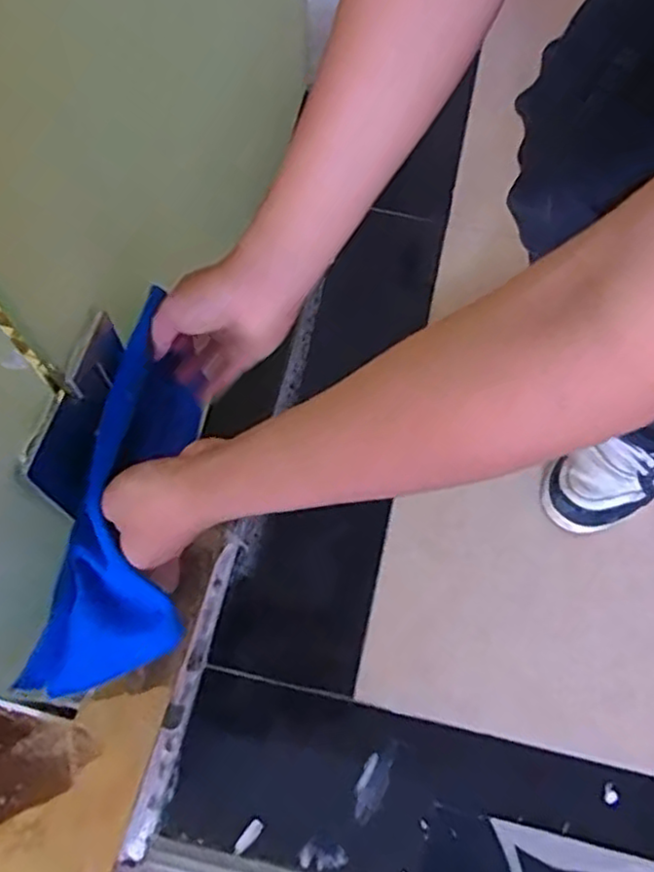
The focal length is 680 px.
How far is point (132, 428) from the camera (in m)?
0.42
